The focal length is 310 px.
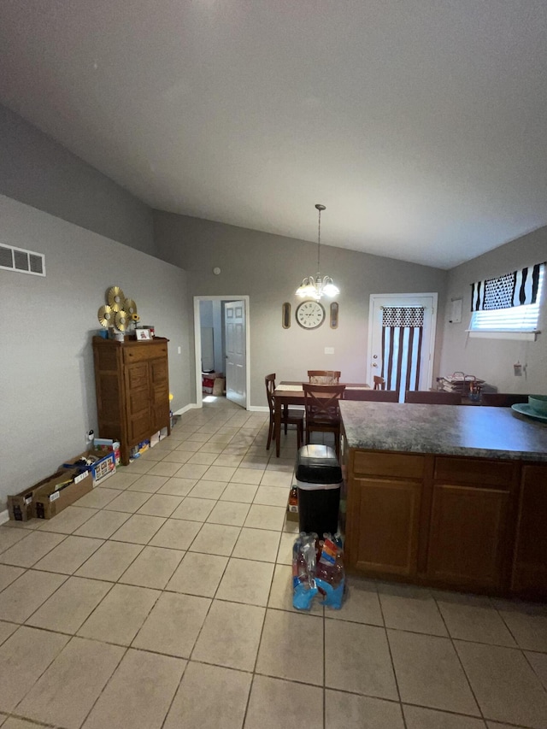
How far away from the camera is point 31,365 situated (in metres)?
2.58

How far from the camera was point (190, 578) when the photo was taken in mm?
1848

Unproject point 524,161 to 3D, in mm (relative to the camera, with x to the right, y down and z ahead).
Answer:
(1479, -1199, 1821)

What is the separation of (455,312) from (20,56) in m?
4.95

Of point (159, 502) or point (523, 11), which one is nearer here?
point (523, 11)

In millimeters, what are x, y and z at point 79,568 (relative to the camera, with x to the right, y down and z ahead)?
(-1207, 1268, 1917)

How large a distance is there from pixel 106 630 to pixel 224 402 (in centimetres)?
464

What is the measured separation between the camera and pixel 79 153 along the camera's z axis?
348cm

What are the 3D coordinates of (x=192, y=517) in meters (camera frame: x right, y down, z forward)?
(-0.63, 1.20, 2.42)

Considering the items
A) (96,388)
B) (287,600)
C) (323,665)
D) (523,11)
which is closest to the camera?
(523,11)

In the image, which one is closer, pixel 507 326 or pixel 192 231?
pixel 507 326

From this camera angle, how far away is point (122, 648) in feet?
4.73

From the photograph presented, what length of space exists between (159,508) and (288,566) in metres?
1.22

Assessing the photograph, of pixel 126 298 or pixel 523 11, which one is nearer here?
pixel 523 11

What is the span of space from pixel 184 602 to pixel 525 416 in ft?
7.91

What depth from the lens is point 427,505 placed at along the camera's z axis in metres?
1.64

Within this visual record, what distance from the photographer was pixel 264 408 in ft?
17.9

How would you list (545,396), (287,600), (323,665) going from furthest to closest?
1. (545,396)
2. (287,600)
3. (323,665)

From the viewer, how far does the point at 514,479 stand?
1.55 meters

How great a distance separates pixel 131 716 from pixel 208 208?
4943 mm

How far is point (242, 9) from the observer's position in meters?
1.30

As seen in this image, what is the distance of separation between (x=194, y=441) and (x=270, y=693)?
2.97 m

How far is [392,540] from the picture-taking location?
67.4 inches
